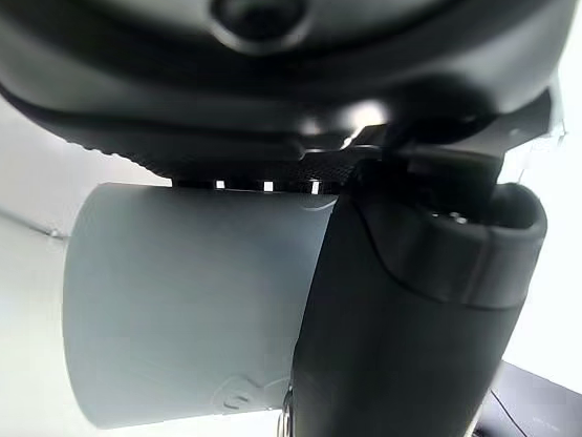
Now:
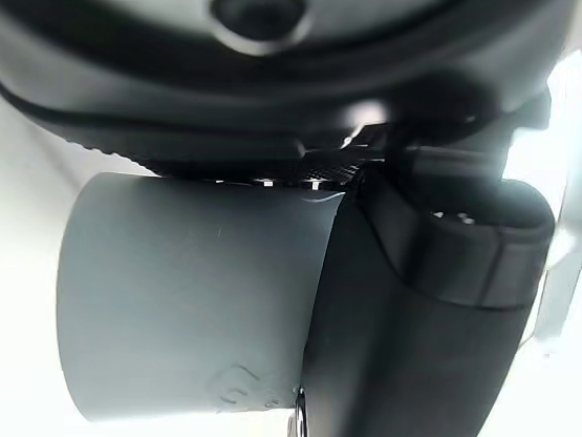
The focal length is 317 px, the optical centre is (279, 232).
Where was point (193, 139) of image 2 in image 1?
on the gripper
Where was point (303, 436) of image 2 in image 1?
on the gripper
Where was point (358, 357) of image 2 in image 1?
on the gripper
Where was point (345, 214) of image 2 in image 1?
on the gripper
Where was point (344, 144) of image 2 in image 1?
on the gripper
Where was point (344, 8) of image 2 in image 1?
on the gripper
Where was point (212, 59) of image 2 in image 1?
on the gripper
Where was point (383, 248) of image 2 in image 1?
on the gripper
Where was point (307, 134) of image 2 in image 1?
on the gripper
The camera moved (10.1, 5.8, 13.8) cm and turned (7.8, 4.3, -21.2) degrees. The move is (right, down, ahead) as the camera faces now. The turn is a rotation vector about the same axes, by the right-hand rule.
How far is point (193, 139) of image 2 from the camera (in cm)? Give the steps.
In image 1: it moves with the camera, so can't triangulate
Estimated depth ≈ 6.2 cm
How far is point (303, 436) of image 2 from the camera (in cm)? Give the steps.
In image 1: it moves with the camera, so can't triangulate
Estimated depth ≈ 8.8 cm
